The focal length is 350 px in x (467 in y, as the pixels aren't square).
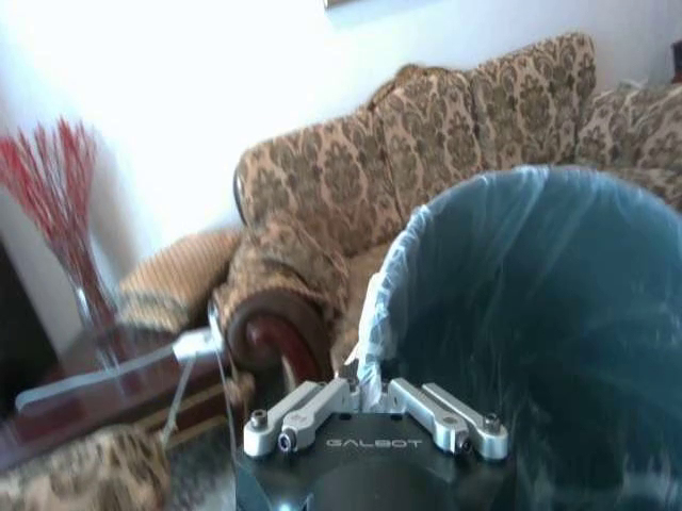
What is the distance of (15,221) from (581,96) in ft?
9.912

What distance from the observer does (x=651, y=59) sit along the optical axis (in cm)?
241.4

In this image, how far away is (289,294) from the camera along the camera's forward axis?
119.9 cm

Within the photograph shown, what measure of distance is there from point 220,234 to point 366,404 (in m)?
1.615

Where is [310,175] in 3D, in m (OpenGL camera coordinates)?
(-0.173, 0.309, -1.700)

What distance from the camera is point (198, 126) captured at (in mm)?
1813

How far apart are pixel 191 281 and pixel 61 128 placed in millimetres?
893

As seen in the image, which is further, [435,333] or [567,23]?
[567,23]

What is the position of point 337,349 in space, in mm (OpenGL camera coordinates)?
(-31, -243, -1243)

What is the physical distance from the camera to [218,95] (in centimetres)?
180.7

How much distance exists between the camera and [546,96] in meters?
1.890

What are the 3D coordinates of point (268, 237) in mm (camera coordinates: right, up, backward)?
(-293, 60, -1306)

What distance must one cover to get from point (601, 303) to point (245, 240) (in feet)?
4.572

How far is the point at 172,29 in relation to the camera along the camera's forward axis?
66.88 inches

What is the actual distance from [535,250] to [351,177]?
5.011 ft

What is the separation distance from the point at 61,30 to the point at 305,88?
3.733 ft

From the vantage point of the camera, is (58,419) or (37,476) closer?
(37,476)

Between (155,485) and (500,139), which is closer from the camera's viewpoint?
(155,485)

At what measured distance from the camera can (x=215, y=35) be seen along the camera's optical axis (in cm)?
175.0

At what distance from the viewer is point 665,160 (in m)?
1.547

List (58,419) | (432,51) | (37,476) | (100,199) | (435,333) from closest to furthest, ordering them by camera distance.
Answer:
(435,333) → (37,476) → (58,419) → (100,199) → (432,51)

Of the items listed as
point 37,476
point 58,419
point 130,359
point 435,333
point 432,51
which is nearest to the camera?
point 435,333

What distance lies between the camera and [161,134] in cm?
177.8
